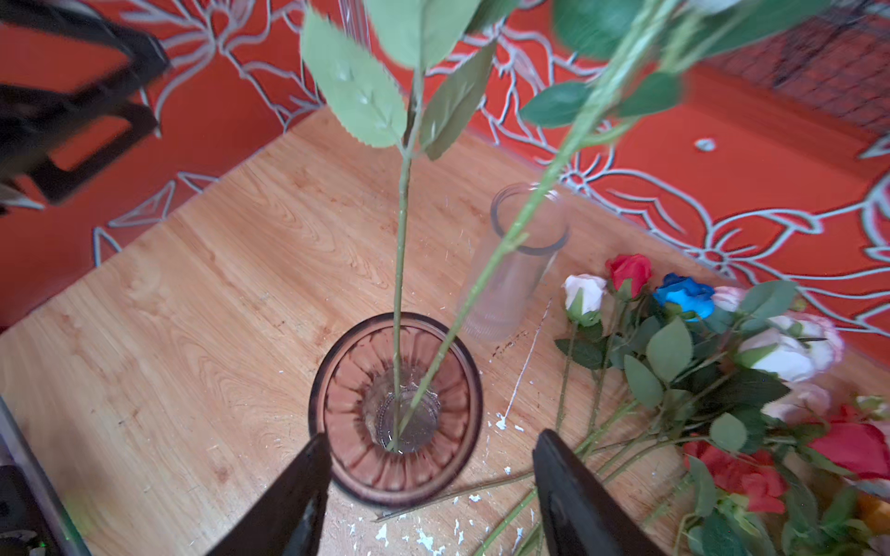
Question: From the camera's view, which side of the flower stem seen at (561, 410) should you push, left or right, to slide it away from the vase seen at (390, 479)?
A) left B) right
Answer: A) left

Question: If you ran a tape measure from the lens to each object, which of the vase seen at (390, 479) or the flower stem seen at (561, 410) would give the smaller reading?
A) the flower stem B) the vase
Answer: B) the vase

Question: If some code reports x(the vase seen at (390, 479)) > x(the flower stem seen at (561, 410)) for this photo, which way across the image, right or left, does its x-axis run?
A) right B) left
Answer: B) left

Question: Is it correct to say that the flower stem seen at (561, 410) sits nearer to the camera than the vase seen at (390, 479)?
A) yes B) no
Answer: B) no

